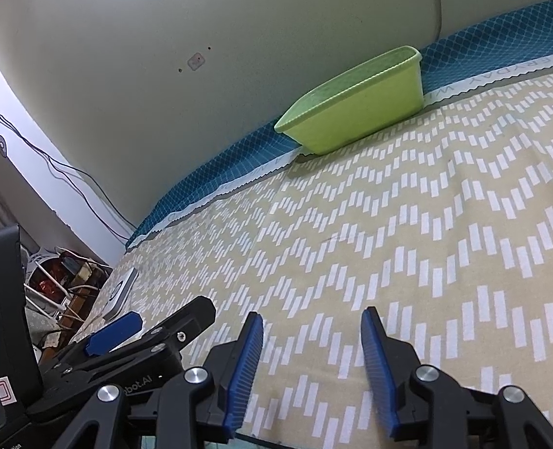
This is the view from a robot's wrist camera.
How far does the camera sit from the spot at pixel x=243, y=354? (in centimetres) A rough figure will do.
9
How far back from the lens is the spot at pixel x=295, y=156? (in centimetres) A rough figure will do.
37
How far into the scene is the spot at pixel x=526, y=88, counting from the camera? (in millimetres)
171
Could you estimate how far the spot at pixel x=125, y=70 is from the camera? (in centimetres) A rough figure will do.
51
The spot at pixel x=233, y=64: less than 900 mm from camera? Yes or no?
yes
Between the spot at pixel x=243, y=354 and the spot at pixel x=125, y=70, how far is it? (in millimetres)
635
